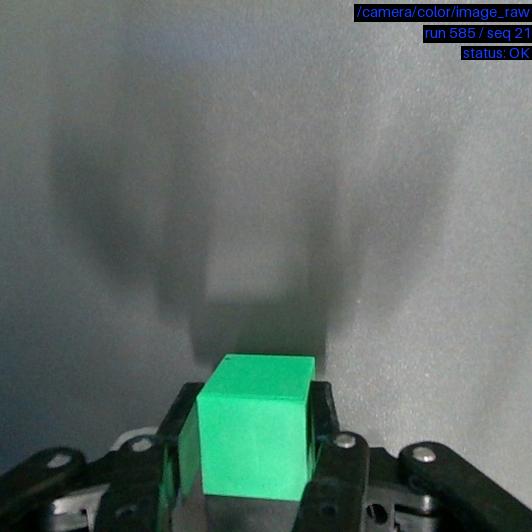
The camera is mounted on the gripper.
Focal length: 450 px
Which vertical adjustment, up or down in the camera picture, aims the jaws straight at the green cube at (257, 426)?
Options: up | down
up

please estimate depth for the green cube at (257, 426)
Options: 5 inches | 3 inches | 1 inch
5 inches

